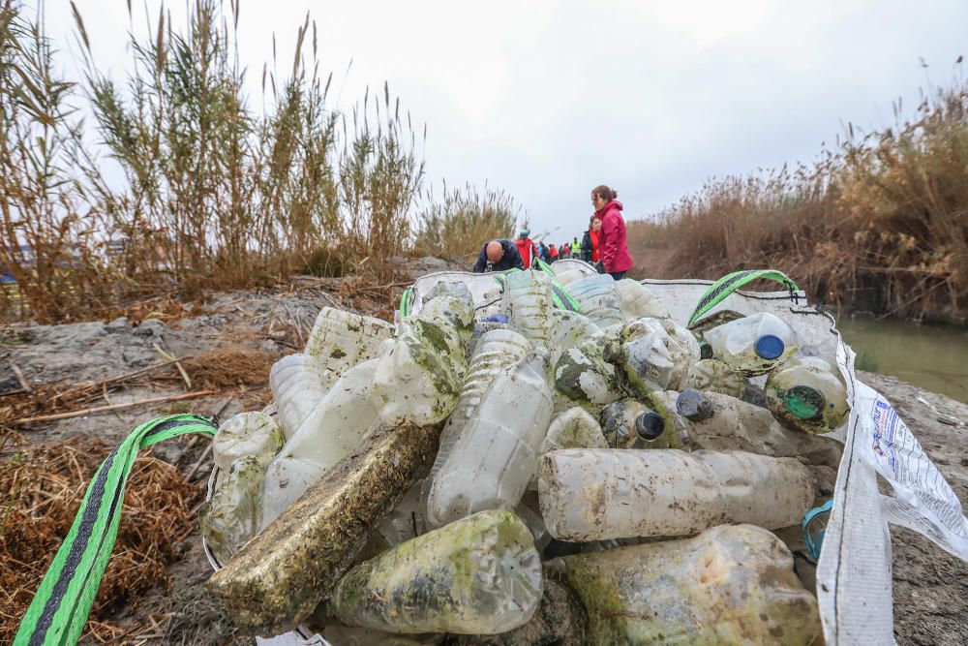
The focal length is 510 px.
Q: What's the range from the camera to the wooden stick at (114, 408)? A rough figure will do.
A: 116 centimeters.
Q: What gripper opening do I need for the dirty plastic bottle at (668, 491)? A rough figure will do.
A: 9 centimeters.
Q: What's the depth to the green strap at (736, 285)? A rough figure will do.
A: 89 centimeters.
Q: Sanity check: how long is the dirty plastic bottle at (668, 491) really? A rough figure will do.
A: 30 centimeters.
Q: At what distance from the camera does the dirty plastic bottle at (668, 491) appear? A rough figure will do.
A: 56 centimeters.
